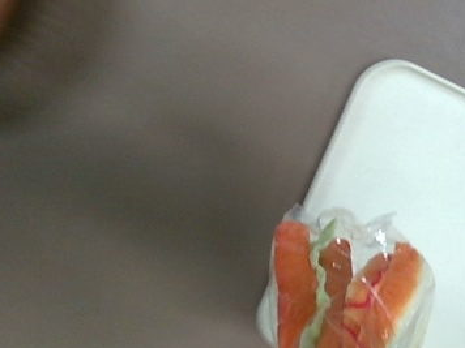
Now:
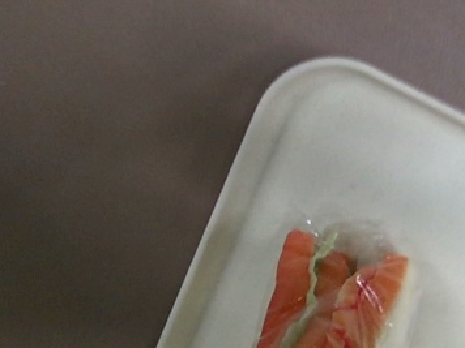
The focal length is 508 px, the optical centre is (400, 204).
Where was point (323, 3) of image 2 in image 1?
[386, 30]
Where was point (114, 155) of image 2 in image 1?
[269, 117]
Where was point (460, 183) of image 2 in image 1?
[461, 125]
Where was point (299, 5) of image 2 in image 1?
[373, 32]
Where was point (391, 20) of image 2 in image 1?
[423, 38]
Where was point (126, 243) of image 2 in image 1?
[275, 166]
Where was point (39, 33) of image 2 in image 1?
[229, 50]
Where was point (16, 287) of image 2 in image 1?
[211, 195]
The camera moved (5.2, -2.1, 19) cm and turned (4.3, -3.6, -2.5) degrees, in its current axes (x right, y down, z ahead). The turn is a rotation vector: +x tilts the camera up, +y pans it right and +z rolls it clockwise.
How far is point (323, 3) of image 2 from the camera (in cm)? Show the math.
Match in image 1: (386, 30)
Lens distortion: small
With the camera's turn undone = (386, 30) rotated by (-4.3, 3.6, 2.5) degrees = (425, 72)
Parallax in x = 425 − 323 = 102 px
Pixels from centre = 425 − 400 = 25 px
Depth = (focal length × move right − pixels from centre × move ahead) ÷ parallax = (508 × 5.2 − 25 × 19) ÷ 102 = (2641.6 − 475) ÷ 102 = 2166.6 ÷ 102 = 21.2 cm
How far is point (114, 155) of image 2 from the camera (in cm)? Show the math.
Match in image 1: (269, 117)
Lens distortion: small
With the camera's turn undone = (269, 117) rotated by (-4.3, 3.6, 2.5) degrees = (307, 152)
Parallax in x = 307 − 114 = 193 px
Pixels from centre = 307 − 400 = -93 px
Depth = (focal length × move right − pixels from centre × move ahead) ÷ parallax = (508 × 5.2 − (-93) × 19) ÷ 193 = (2641.6 − (-1767)) ÷ 193 = 4408.6 ÷ 193 = 22.8 cm
